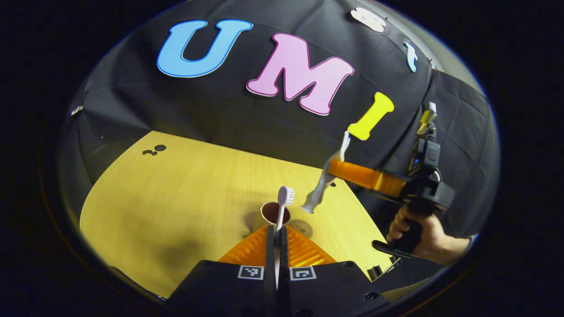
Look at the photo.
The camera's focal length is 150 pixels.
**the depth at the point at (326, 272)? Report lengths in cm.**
It's roughly 5.6 cm from the lens.

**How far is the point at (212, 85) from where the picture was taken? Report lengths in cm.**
Maybe 44.3 cm.

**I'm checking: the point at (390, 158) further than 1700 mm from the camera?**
Nope

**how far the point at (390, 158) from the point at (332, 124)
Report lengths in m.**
0.516 m

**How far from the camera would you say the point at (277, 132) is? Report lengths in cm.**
The point at (277, 132) sits about 62.8 cm away.

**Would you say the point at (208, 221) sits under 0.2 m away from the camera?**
Nope

